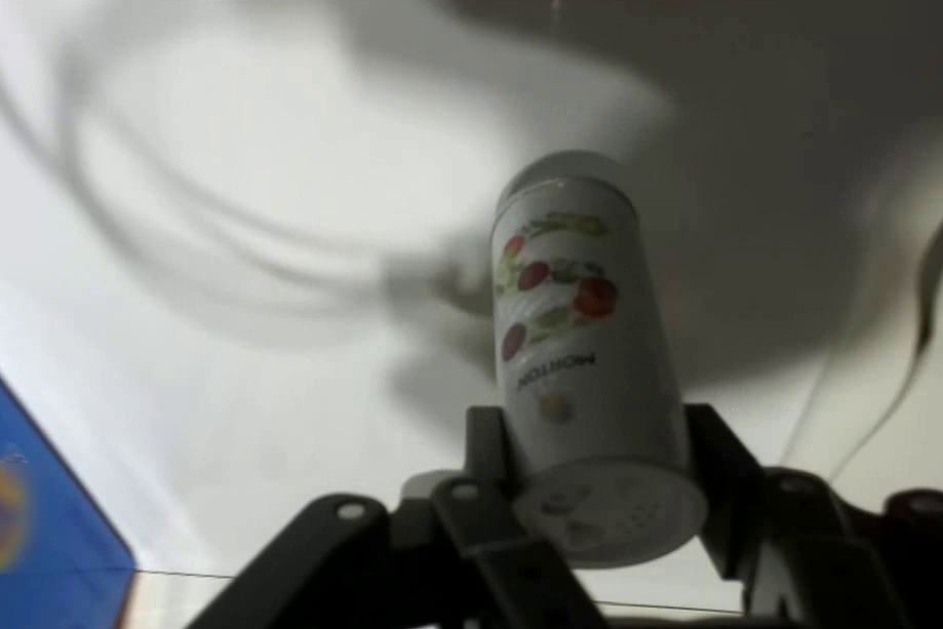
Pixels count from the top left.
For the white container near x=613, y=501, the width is 0.037 m.
